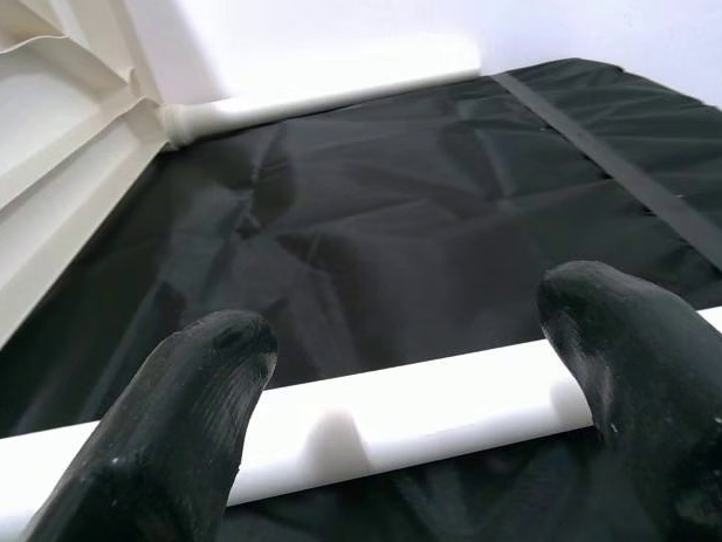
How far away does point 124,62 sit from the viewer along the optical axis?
45.5 centimetres

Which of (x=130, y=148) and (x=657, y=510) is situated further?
(x=130, y=148)

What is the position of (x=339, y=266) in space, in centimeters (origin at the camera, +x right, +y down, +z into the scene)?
(-1.2, -0.3, 26.6)

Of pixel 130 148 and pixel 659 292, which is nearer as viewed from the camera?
pixel 659 292

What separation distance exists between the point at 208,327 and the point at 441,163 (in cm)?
30.5

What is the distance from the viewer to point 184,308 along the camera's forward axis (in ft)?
0.82

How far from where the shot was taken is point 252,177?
38.3 centimetres

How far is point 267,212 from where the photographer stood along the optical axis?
327 mm

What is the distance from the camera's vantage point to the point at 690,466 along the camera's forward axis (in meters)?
0.06

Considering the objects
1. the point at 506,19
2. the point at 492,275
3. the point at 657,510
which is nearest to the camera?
the point at 657,510

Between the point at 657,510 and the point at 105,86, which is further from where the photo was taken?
the point at 105,86

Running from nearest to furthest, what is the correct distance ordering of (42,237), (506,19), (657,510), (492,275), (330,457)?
(657,510) < (330,457) < (492,275) < (42,237) < (506,19)

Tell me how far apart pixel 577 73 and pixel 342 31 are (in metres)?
0.27

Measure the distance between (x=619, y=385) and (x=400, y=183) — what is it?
28.0cm

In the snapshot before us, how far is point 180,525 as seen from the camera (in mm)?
63

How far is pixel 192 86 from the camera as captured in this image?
1.831 ft

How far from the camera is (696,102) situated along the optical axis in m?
0.38

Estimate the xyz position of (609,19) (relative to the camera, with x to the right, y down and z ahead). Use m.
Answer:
(0.286, -0.290, 0.535)

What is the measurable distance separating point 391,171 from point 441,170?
3.8 cm

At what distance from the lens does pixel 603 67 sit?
499mm

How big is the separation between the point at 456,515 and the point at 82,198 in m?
0.37

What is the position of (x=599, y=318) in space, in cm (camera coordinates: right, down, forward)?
(4.0, 0.8, 7.8)

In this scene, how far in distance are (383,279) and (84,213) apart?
25.8cm
